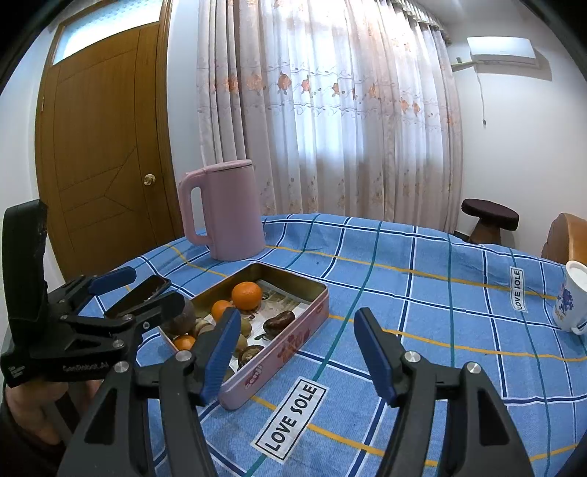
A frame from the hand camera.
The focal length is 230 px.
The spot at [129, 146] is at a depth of 763mm.
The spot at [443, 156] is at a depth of 1605mm.
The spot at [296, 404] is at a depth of 188mm.
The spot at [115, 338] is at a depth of 84mm.
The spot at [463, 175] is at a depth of 1820mm.
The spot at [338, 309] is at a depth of 319mm.
